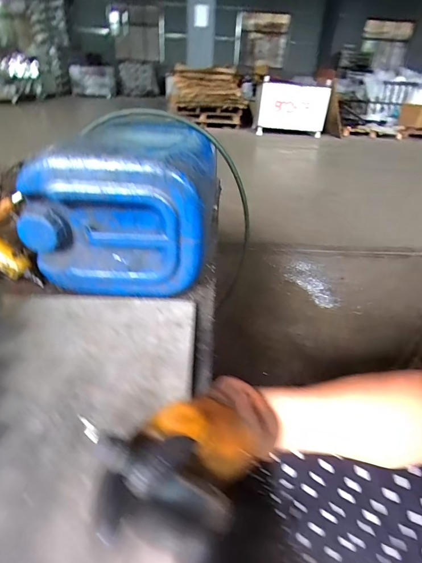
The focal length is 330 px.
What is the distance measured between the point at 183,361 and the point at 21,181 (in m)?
0.35

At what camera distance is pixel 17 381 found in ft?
1.31

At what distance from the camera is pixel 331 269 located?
1.60 metres

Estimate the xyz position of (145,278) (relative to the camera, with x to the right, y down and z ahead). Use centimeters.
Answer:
(-10.6, -0.5, 54.0)

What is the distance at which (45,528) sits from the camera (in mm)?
274

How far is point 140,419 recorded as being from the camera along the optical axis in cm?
36.2

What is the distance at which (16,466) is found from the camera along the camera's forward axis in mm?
312

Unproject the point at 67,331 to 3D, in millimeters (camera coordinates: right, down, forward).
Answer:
(-206, 72, 481)

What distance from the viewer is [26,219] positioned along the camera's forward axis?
1.655ft

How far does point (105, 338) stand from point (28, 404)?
0.13 metres

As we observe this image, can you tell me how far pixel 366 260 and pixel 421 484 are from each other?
1538mm

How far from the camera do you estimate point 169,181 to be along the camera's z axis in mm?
466

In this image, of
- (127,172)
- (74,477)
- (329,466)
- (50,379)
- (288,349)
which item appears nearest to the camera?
(74,477)

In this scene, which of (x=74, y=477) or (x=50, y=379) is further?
(x=50, y=379)

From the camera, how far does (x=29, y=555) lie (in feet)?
0.85

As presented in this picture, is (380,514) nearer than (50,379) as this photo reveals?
Yes

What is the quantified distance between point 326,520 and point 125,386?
260 mm

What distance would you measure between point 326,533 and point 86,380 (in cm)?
31.2

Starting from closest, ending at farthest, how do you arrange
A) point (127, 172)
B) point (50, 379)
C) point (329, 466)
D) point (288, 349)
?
point (329, 466) < point (50, 379) < point (127, 172) < point (288, 349)

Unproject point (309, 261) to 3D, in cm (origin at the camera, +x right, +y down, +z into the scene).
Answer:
(49.2, -9.8, 168.1)

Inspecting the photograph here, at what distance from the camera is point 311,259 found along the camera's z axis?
173.3 cm

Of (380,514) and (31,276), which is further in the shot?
(31,276)

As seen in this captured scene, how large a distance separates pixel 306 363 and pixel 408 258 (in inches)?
43.85
